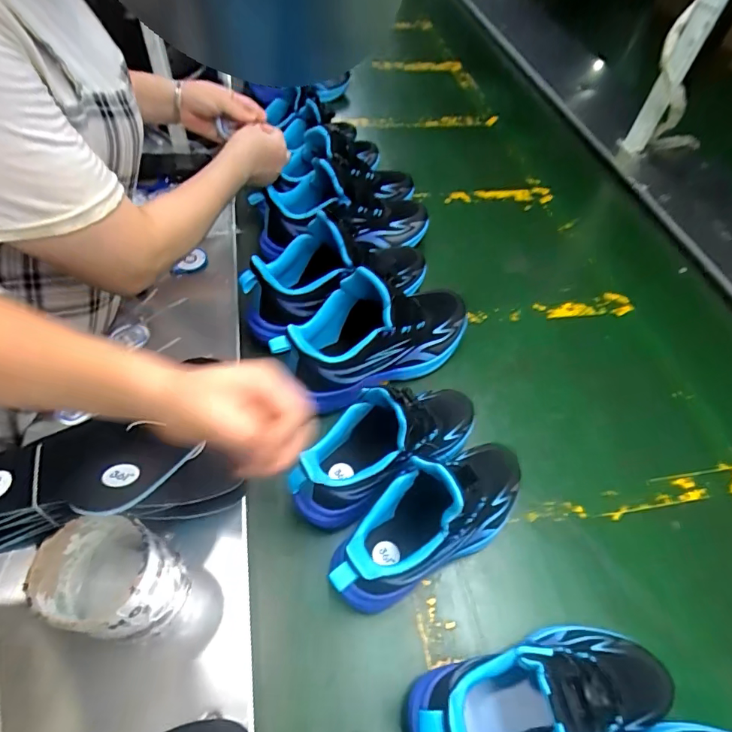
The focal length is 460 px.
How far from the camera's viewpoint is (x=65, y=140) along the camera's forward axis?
0.352 meters

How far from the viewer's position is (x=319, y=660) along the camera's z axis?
427mm

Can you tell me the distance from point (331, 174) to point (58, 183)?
387 mm

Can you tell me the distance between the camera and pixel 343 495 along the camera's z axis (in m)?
0.455

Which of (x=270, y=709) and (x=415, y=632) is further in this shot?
(x=415, y=632)

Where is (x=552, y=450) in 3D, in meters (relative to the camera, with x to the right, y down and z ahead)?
(0.236, 0.107, 0.579)

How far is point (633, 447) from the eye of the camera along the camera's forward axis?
593 mm

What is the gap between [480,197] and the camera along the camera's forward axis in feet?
3.040

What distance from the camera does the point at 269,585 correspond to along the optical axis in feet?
1.498

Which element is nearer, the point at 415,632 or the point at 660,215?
the point at 415,632

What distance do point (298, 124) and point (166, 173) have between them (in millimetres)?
252

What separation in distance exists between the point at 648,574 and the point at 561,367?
286 mm

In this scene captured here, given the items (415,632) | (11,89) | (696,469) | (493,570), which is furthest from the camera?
(696,469)

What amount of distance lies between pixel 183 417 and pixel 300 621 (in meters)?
0.279

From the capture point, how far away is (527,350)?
688mm

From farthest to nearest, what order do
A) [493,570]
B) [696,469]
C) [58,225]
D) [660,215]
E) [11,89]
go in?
[660,215], [696,469], [493,570], [58,225], [11,89]

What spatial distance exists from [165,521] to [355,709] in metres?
0.243

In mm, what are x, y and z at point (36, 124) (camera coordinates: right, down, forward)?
(-235, -172, 327)

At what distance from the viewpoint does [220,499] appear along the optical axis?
1.482 feet

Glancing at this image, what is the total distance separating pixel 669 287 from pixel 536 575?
630mm

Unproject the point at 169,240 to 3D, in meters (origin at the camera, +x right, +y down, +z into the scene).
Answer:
(-0.207, -0.133, 0.484)

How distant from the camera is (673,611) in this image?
0.481m

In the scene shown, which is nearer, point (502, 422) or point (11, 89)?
point (11, 89)
